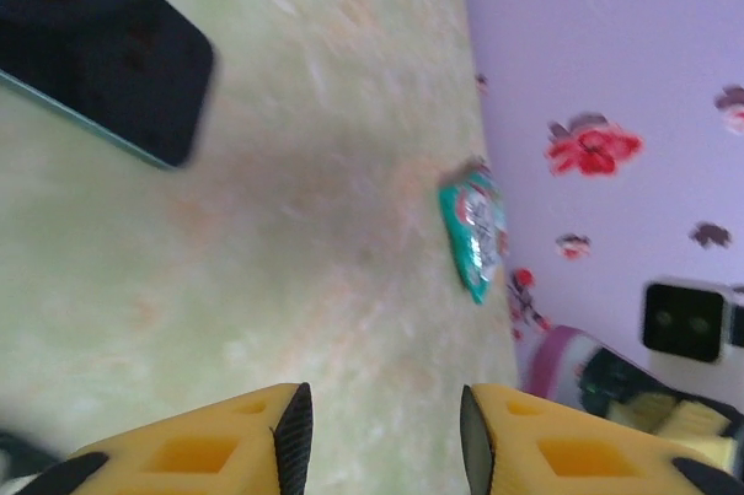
Turning the photo upside down by spinning it 180 degrees, on which side would the phone appear, left or right?
right
A graduated filter darkens the photo progressively toward its top edge. Which of the teal snack packet at (474, 232) or the phone gets darkened more?
the phone
In image coordinates where y increases downward, which object has the smaller y value: the teal snack packet at (474, 232) or the phone?
the phone
If the phone slid into the teal snack packet at (474, 232), which way would the teal snack packet at (474, 232) get knocked from the camera's view, right or left?
right
For an observer way out past the phone and the teal snack packet at (474, 232), facing the camera, which would be the background object, the teal snack packet at (474, 232) or the phone?
the phone
